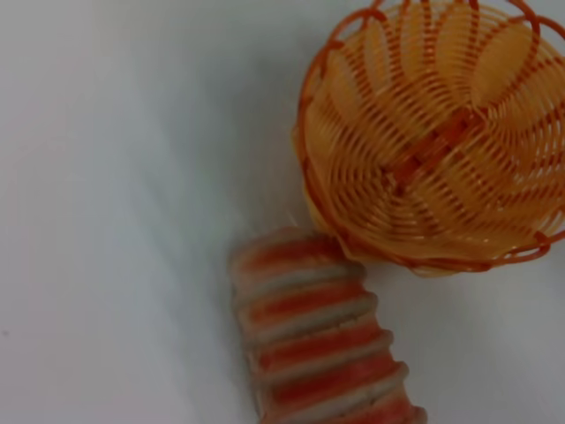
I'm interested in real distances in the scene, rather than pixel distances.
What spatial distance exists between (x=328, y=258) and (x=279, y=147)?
0.074m

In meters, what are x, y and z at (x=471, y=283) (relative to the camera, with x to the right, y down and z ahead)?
(0.098, 0.034, 0.273)

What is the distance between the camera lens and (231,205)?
0.815 ft

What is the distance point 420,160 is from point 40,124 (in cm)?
17.6

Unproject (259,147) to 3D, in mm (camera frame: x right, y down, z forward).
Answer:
(-9, -33, 262)

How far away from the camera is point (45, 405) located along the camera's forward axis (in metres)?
0.201

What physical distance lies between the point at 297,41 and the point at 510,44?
0.368 feet

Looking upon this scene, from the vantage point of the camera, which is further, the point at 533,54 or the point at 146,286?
the point at 533,54

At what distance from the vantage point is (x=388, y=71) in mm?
274

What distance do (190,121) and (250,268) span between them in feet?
0.272

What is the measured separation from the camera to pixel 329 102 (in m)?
0.252

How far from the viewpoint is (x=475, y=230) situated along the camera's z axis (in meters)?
0.253

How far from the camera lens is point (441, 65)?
0.941 feet

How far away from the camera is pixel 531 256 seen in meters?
0.286

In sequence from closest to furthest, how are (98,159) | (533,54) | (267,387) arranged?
(267,387)
(98,159)
(533,54)

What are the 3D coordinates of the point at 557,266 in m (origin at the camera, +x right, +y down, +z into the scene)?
(0.151, 0.028, 0.292)

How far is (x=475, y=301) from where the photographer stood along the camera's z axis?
0.885ft

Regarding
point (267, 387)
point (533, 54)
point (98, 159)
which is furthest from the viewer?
point (533, 54)

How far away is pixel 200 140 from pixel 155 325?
0.088 m

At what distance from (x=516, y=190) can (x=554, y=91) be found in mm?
57

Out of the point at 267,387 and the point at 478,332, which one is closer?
the point at 267,387

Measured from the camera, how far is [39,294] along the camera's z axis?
0.213 metres
